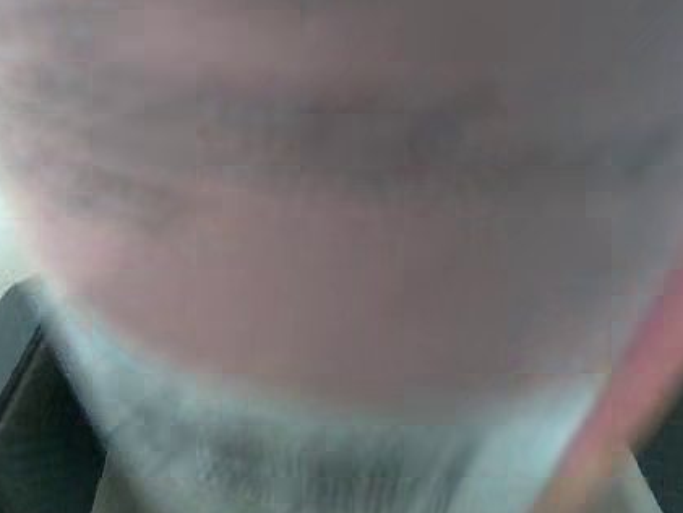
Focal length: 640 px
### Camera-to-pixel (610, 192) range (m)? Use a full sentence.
In camera coordinates, pixel (610, 192) has a depth of 0.047 m.

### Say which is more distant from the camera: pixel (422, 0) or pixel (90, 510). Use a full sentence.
Of pixel (422, 0) and pixel (90, 510), the one with the larger depth is pixel (90, 510).

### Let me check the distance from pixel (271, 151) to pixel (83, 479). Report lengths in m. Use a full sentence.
Measured point to point, pixel (271, 151) and pixel (83, 479) are 0.047 m apart.

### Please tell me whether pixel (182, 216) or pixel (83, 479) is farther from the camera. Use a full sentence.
Of pixel (182, 216) and pixel (83, 479), the one sitting further away is pixel (83, 479).

